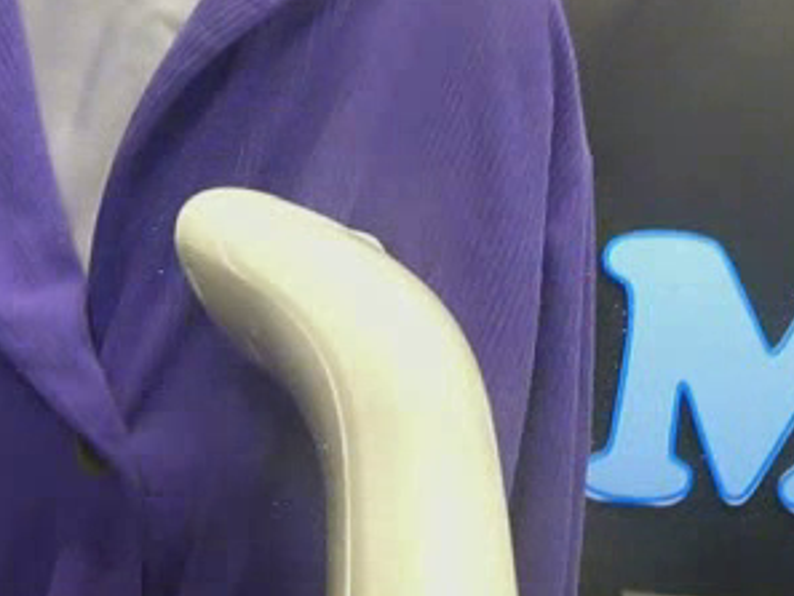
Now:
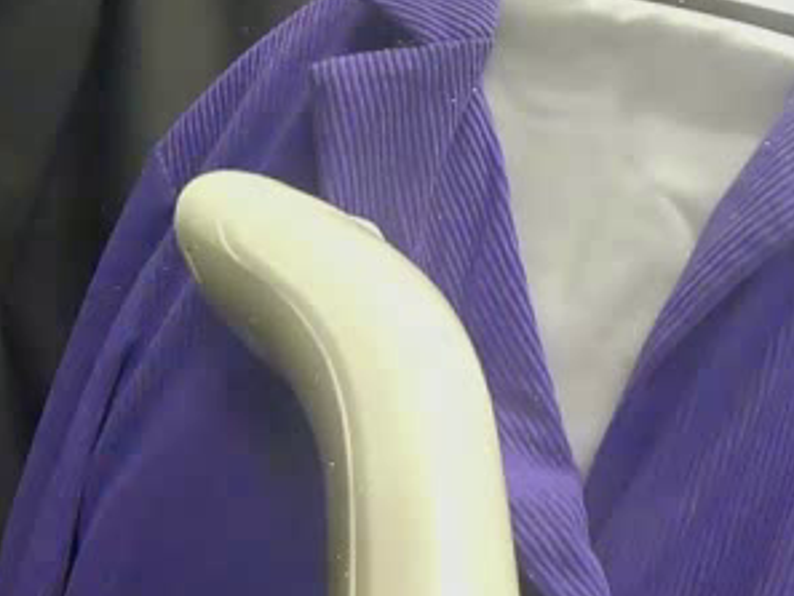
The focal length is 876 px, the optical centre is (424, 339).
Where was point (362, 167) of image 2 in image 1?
out of view
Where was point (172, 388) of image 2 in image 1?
out of view
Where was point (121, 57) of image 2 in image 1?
out of view
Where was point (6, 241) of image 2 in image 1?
out of view
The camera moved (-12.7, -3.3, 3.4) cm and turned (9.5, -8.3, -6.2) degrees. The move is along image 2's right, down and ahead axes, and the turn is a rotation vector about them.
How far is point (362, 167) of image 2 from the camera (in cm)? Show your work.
Match in image 1: out of view, so can't triangulate
Depth by eye ~ 26.3 cm
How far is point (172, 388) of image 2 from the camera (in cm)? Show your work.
Match in image 1: out of view, so can't triangulate
Depth by eye ~ 28.5 cm
